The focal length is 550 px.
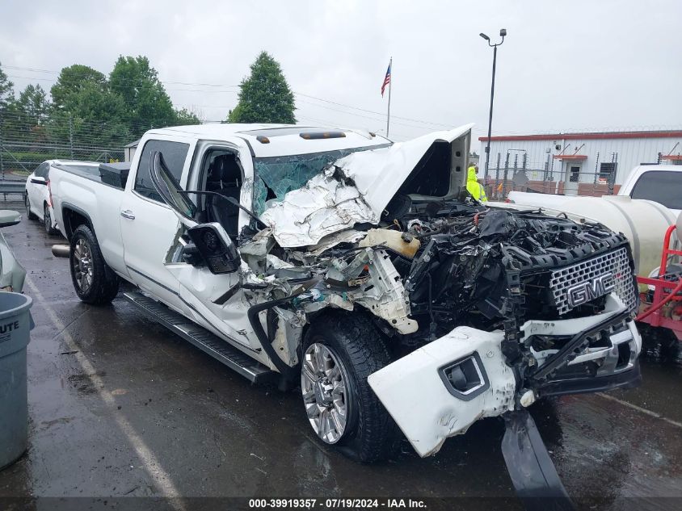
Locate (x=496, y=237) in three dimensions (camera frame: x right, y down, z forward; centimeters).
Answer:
(92, -10, 321)

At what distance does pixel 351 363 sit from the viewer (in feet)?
10.5

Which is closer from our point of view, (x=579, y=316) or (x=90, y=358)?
(x=579, y=316)

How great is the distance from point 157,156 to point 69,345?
2433mm

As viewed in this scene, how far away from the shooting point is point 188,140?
4720 millimetres

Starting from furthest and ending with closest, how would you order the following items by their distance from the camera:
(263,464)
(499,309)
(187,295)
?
(187,295) → (263,464) → (499,309)

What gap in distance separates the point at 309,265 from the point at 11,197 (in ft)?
67.7

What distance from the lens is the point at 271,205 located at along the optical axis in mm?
3991

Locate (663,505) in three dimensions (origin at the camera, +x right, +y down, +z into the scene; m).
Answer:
(1.84, 1.43, 3.12)

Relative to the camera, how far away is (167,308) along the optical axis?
5.33 m

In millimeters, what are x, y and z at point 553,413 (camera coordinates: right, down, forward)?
(1647, 1229, 4233)

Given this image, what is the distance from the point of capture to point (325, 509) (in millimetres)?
3018

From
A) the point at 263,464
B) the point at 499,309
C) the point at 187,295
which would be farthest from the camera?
the point at 187,295

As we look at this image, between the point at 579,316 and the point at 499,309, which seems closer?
the point at 499,309

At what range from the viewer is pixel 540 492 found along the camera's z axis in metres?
2.69

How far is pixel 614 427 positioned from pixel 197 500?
302cm

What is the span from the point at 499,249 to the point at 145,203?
3.29 meters

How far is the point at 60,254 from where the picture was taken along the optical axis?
254 inches

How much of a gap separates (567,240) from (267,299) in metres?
1.97

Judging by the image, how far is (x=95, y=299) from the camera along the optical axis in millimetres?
6346

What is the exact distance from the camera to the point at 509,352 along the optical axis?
2.87 meters

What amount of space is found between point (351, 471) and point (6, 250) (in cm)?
355
